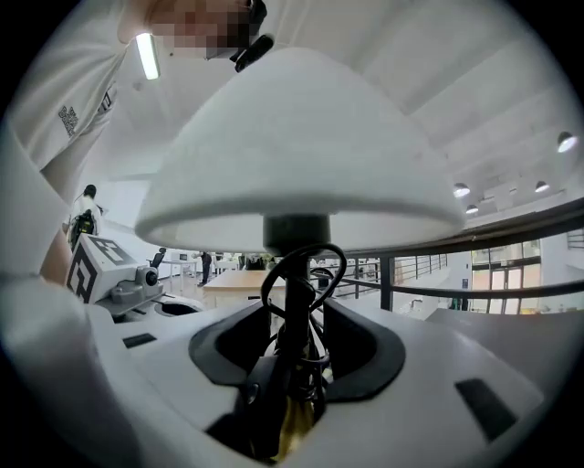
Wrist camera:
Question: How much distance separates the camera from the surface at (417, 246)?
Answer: 0.497 m

